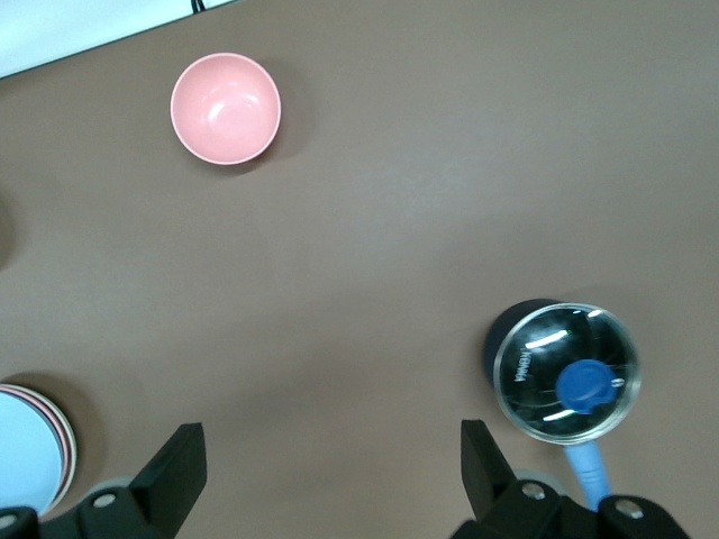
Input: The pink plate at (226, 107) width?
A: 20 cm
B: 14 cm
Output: B
